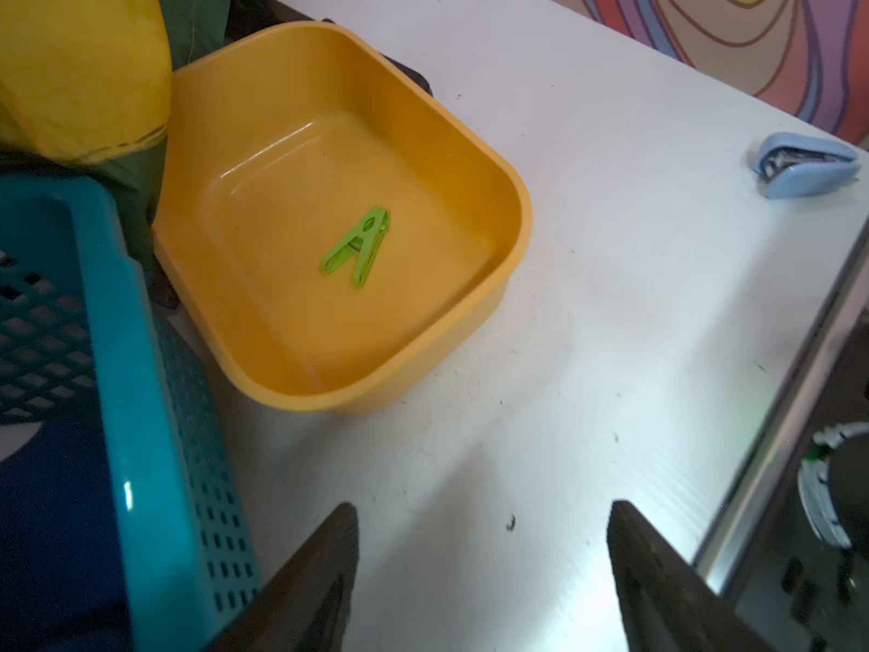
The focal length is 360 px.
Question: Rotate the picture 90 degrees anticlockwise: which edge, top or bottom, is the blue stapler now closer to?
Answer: top

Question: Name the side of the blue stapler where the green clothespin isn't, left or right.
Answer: right

